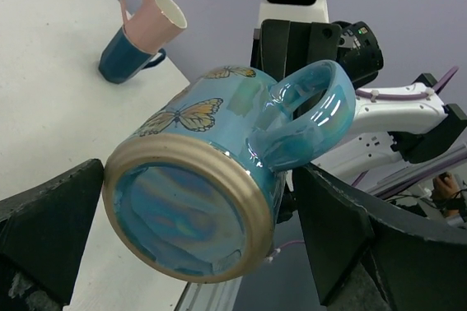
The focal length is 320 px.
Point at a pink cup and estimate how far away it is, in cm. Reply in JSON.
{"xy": [158, 21], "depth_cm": 56.0}
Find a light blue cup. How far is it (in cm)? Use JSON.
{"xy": [193, 190], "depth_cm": 12.6}
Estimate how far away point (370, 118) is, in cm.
41.3
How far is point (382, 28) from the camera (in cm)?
73.4
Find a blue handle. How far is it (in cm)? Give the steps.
Location: (286, 147)
Opposite edges: (251, 149), (351, 86)
Span in pixels = sqrt((351 - 251)^2 + (149 - 86)^2) = 118 px
Actual span ≈ 5.1 cm
Depth = focal length * actual span / span in pixels = 320 * 5.1 / 118 = 13.8 cm
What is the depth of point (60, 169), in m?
0.47
